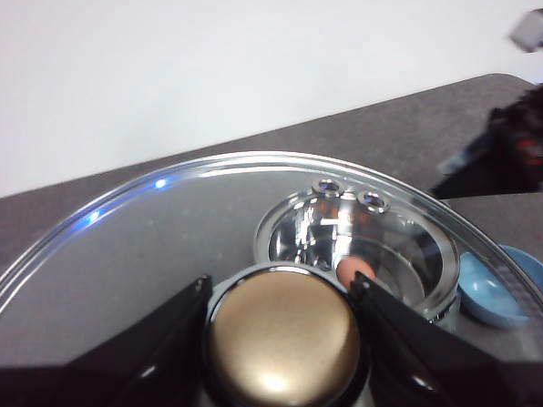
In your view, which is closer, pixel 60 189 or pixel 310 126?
pixel 60 189

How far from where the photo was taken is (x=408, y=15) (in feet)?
3.13

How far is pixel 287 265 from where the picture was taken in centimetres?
11.5

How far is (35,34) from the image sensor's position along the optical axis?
0.70 metres

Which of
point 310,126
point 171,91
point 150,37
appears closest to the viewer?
point 150,37

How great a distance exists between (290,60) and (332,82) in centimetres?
13.2

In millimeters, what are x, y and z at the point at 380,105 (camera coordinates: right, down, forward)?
(274, -248, 1037)

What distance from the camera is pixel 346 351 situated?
9.9 cm

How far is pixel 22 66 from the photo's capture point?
723 mm

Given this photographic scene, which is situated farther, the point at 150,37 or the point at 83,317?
the point at 150,37

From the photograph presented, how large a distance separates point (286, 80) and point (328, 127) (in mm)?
146

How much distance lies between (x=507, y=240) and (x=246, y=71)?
596 millimetres

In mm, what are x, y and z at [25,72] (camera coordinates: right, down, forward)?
(-427, -228, 730)

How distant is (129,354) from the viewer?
0.276 feet

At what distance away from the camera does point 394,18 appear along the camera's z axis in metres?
0.94

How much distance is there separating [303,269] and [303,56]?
87.6 centimetres

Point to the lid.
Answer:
[167,248]

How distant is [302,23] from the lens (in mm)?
870
